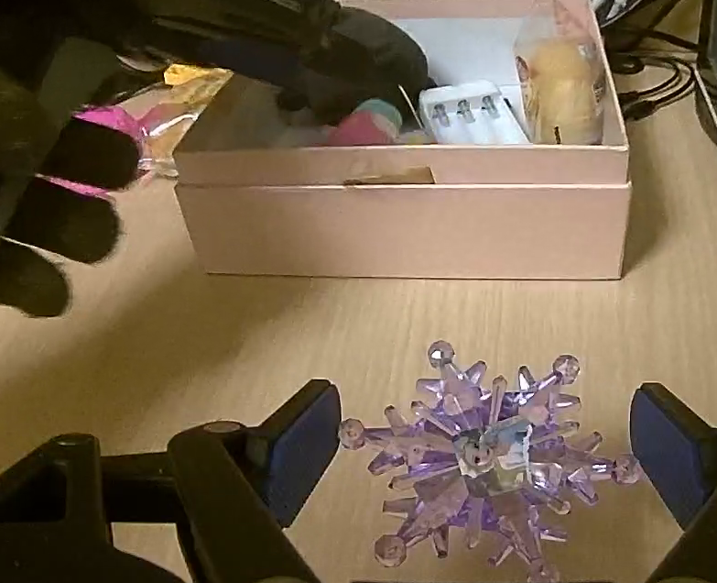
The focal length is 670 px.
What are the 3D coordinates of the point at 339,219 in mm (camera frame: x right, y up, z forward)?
(-8, 31, 296)

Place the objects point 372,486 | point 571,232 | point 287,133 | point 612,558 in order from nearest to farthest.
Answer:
1. point 612,558
2. point 372,486
3. point 571,232
4. point 287,133

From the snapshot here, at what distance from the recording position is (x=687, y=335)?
26.0 cm

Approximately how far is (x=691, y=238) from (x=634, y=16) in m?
0.21

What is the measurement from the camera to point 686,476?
92 mm

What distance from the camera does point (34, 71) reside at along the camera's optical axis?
18.6cm

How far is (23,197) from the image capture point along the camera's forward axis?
0.655ft

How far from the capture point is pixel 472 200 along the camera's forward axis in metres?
0.28

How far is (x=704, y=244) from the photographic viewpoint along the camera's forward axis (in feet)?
0.98

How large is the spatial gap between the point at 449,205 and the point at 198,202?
0.375ft

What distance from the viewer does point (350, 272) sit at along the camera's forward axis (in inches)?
12.42

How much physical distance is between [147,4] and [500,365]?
0.605 ft

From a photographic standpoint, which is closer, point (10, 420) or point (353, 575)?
point (353, 575)

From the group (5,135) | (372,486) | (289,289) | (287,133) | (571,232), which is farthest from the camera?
(287,133)

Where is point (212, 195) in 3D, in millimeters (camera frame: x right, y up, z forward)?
(-66, 41, 302)

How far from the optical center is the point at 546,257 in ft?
0.95

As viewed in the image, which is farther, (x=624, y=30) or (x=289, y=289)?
(x=624, y=30)

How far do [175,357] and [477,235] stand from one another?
0.14 m

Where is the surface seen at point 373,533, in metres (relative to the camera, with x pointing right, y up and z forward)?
(0.003, -0.081, 0.222)

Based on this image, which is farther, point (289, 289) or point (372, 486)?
point (289, 289)

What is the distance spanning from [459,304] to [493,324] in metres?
0.02

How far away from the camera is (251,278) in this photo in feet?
1.08

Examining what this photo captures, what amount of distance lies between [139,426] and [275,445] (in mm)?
192
